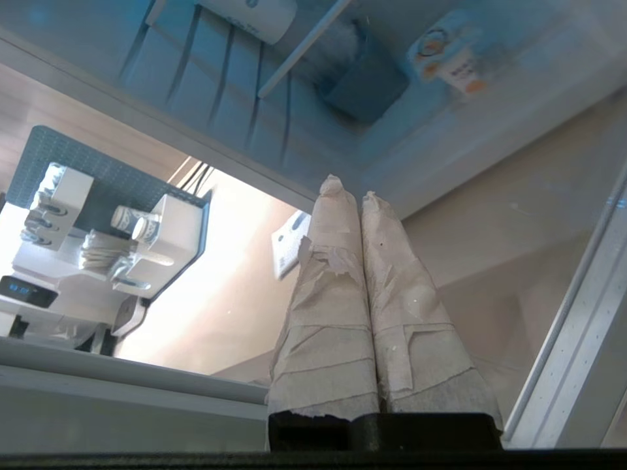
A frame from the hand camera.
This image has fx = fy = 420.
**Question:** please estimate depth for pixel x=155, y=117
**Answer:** about 36.6 cm

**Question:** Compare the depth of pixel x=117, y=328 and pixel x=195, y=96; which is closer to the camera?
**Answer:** pixel x=195, y=96

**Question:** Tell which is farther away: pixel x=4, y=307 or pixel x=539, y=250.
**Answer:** pixel x=4, y=307

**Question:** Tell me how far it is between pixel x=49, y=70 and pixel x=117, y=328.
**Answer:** about 107.0 cm

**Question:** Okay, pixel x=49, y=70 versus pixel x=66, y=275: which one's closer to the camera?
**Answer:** pixel x=49, y=70

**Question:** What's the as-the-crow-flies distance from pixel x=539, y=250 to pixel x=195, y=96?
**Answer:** about 34.2 cm

